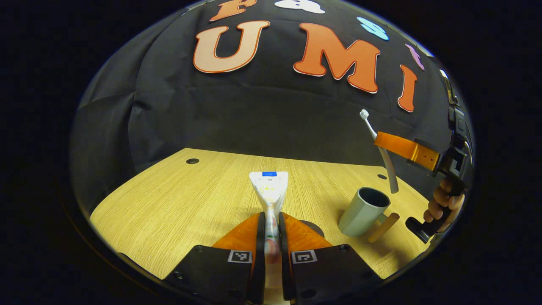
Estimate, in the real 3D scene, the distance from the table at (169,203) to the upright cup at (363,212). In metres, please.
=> 0.37 m
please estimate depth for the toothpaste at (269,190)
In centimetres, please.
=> 15 cm
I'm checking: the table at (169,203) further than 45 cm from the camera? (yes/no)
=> no
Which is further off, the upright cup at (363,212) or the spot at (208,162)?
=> the spot at (208,162)
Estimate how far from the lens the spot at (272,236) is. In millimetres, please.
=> 92 mm
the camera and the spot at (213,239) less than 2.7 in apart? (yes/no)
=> no
